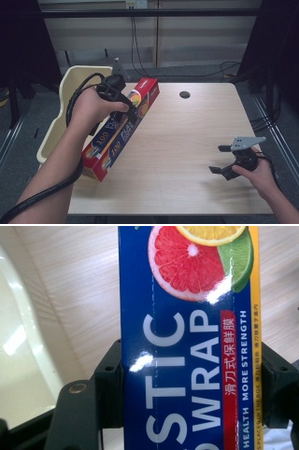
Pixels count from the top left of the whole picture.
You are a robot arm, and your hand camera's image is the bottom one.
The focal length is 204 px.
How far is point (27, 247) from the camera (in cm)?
27.4
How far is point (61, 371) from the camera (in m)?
0.16
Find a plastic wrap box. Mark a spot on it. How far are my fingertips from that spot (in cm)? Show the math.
Where the fingertips would meet: pixel (183, 351), depth: about 11.4 cm
Plastic wrap box: pixel (188, 357), depth: about 7.8 cm
Forward = object depth - fingertip depth = 7.8 - 11.4 = -3.6 cm
Right of the fingertips: about -0.1 cm
Down from the fingertips: about 0.0 cm
Distance = sqrt(forward^2 + right^2 + down^2) = sqrt((-3.6)^2 + (-0.1)^2 + 0.0^2) = 3.6 cm
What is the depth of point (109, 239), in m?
0.30
